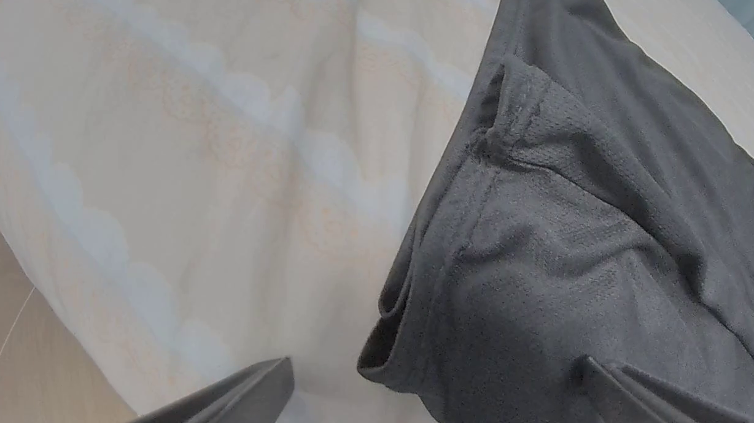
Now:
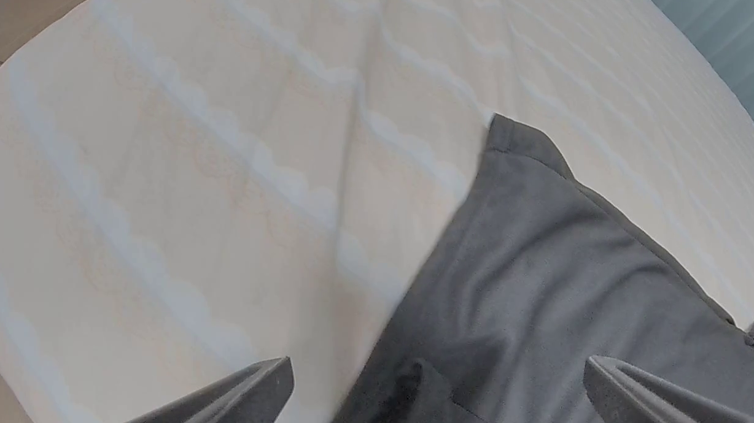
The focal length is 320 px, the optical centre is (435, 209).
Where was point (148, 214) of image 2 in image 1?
[179, 9]
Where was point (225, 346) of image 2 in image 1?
[239, 92]
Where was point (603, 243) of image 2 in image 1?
[628, 65]
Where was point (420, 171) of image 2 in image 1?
out of view
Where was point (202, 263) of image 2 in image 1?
[227, 34]
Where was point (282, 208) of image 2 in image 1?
[308, 0]
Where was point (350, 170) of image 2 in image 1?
out of view
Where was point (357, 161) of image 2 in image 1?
out of view
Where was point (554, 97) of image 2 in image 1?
out of view
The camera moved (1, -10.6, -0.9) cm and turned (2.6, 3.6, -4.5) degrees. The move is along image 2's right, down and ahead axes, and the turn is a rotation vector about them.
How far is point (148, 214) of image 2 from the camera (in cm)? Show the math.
In image 1: (179, 9)
Lens distortion: too large to triangulate
Depth by eye ≈ 12.1 cm
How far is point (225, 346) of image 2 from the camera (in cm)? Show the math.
In image 1: (239, 92)
Lens distortion: too large to triangulate
Depth by eye ≈ 11.6 cm
